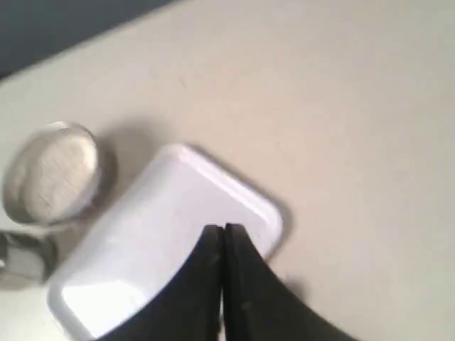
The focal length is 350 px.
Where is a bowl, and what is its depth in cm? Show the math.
Position in the image: (52, 173)
Edges: (52, 123), (52, 223)
Span in pixels = 223 - 123 = 100 px
Physical span ~ 13.6 cm
Depth = focal length * physical span / span in pixels = 350 * 13.6 / 100 = 47.6 cm
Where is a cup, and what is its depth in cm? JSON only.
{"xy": [25, 256], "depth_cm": 40.9}
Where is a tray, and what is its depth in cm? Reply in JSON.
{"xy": [160, 228], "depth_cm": 43.5}
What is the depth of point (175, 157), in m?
0.47
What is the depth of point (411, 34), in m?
0.44
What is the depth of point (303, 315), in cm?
6.8
